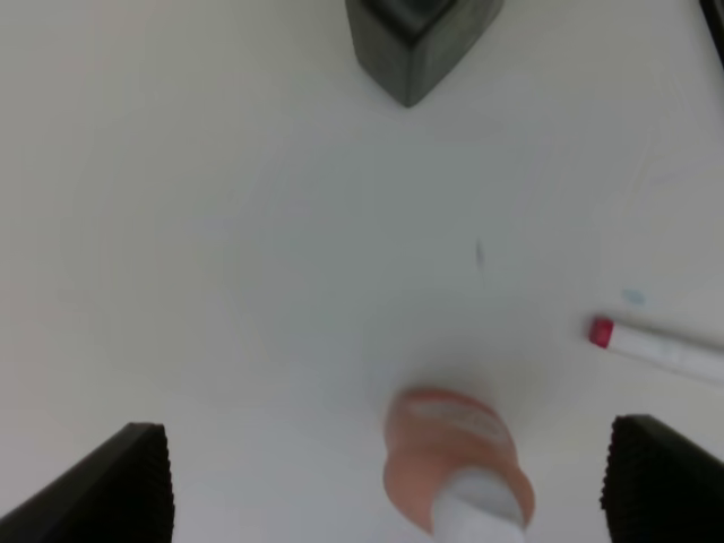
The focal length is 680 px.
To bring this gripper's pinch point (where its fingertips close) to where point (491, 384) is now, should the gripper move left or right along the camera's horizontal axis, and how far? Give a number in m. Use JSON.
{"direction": "right", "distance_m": 0.051}

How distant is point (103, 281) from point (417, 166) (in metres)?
0.150

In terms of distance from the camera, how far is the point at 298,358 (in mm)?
308

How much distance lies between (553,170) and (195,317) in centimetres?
17.1

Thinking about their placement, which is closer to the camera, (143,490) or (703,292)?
(143,490)

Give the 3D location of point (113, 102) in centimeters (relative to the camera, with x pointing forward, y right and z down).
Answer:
(30.7, -11.3, -7.7)

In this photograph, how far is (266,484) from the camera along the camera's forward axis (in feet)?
1.026

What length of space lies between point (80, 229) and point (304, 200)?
0.333 feet

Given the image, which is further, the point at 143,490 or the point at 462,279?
the point at 462,279

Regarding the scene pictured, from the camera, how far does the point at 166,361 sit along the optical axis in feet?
1.021

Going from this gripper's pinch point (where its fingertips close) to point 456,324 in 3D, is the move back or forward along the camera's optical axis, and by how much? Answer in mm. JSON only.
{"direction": "forward", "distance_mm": 181}

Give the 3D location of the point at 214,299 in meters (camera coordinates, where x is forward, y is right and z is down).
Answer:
(0.309, -0.069, 0.011)

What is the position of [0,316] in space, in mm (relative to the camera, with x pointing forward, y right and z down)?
(313, -166, 18)

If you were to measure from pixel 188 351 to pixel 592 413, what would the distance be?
0.182 metres

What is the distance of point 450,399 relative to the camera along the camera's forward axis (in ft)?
0.965

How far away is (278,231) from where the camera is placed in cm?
30.6

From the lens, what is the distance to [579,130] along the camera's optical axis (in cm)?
29.9

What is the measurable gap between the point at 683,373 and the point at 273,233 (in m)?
0.189

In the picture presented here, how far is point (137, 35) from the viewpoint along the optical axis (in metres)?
0.306

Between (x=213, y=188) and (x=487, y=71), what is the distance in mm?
131

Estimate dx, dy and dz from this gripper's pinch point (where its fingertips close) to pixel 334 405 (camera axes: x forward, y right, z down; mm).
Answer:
(185, -19, 28)

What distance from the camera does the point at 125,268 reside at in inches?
12.20

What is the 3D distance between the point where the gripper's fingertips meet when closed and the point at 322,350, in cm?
18.5

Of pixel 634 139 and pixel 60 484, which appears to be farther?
pixel 634 139

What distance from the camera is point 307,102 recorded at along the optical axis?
0.303 meters
